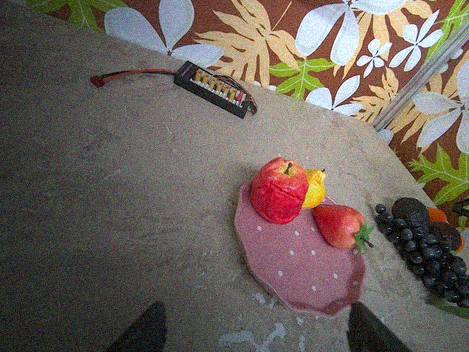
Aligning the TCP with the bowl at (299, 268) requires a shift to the right.
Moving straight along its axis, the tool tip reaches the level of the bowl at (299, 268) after 5.6 in.
